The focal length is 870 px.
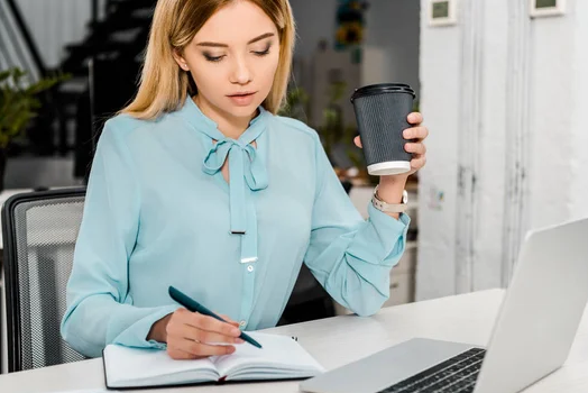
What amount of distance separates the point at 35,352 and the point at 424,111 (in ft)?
6.81

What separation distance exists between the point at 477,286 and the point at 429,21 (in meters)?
0.97

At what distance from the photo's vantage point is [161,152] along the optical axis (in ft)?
4.67

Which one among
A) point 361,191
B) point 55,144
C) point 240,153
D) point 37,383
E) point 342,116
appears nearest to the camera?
point 37,383

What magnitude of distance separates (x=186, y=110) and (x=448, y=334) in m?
0.56

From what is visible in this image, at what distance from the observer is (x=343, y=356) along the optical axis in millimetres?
1244

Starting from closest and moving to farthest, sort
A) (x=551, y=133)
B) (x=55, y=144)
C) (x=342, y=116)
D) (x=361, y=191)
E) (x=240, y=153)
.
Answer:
1. (x=240, y=153)
2. (x=551, y=133)
3. (x=361, y=191)
4. (x=342, y=116)
5. (x=55, y=144)

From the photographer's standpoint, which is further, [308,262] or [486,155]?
[486,155]

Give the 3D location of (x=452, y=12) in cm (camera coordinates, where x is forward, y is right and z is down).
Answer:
(307, 56, -65)

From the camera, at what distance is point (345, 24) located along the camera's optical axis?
21.6ft

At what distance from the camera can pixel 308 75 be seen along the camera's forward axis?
262 inches

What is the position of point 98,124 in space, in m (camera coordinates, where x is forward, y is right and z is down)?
(2.74, -0.61, -0.23)

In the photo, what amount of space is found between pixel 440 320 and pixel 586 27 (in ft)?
5.19

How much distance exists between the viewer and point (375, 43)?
650cm

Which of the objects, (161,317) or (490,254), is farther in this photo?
(490,254)

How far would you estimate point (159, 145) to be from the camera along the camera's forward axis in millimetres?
1430

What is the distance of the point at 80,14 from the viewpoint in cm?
807

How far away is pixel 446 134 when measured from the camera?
3146 mm

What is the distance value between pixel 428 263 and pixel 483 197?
1.24 ft

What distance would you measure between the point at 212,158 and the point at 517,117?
1.73m

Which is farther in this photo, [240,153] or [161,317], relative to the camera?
[240,153]

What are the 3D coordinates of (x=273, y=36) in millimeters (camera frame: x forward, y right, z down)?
(1328, -32, -243)

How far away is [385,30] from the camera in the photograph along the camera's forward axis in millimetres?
6418
